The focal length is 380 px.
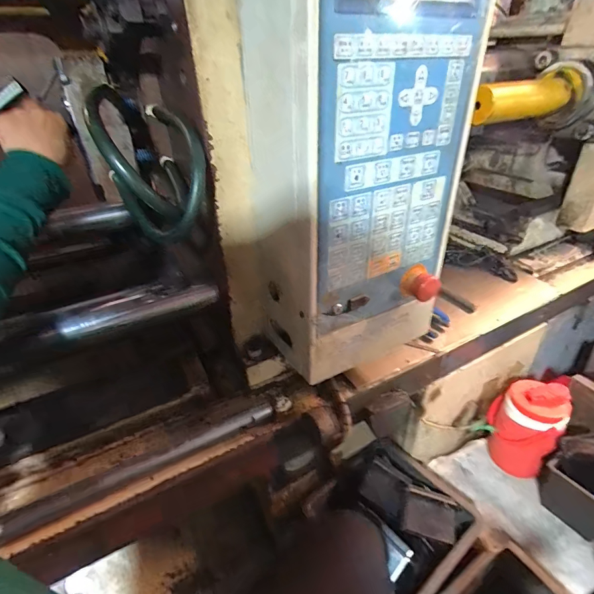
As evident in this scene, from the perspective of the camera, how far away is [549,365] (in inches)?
41.16

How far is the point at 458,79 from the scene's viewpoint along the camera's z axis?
41.3 centimetres

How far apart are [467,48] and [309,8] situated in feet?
0.643

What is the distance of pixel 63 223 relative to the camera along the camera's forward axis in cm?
86.9

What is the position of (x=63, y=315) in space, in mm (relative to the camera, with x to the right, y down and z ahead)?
(-317, 26, 515)

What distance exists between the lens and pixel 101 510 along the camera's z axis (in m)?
0.475

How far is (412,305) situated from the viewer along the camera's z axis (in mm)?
565

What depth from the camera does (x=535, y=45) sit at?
3.217ft

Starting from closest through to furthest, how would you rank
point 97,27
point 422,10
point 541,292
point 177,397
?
point 422,10 < point 97,27 < point 177,397 < point 541,292

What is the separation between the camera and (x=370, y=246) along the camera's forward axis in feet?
1.537

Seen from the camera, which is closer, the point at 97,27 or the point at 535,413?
the point at 97,27

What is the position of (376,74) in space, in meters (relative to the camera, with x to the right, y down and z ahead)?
(0.076, -0.213, 0.363)

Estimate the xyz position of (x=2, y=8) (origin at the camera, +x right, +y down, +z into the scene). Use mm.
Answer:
(-590, -578, 760)

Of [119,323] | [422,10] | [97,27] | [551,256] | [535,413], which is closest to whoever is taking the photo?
[422,10]

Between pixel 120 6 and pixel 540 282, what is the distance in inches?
38.18

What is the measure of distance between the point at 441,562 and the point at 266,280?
0.591 meters

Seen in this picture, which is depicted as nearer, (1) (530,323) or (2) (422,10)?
(2) (422,10)

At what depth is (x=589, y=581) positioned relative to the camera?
0.696 m

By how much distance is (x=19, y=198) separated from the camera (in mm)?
430

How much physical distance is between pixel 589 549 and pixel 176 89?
107.6 centimetres

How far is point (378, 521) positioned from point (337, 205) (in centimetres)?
61.7

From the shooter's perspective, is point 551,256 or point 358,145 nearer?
point 358,145

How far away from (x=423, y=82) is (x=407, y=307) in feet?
0.966
